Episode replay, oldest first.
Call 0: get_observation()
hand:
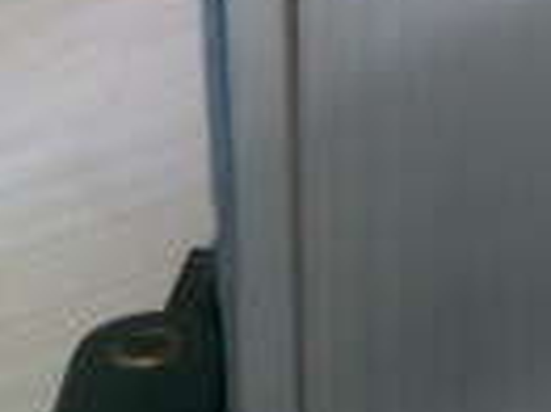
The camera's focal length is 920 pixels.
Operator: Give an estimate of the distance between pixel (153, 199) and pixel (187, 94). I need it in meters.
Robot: 0.035 meters
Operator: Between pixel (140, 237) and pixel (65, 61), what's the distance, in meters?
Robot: 0.060 meters
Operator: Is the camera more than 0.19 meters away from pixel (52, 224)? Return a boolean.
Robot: true
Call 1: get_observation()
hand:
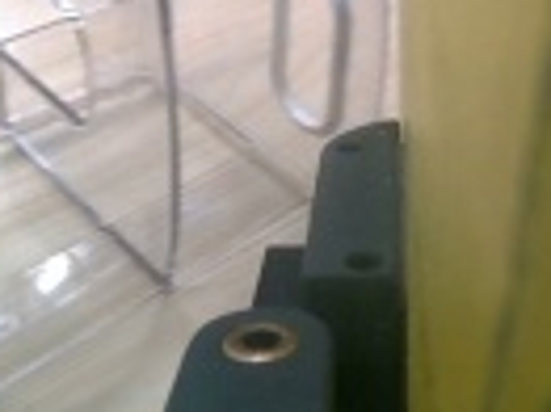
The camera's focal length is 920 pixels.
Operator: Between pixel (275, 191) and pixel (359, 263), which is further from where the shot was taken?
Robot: pixel (275, 191)
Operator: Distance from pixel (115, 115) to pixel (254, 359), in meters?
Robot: 0.371 meters
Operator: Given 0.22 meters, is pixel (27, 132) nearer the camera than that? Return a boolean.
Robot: false
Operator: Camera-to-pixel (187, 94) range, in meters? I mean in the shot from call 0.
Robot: 0.290 meters
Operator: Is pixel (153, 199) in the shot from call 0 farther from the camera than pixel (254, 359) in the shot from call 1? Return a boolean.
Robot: true
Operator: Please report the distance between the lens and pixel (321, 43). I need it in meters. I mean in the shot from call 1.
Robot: 0.360 meters
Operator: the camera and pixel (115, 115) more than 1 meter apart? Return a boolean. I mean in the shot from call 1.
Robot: false
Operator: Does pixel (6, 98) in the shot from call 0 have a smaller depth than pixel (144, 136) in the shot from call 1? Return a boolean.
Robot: true
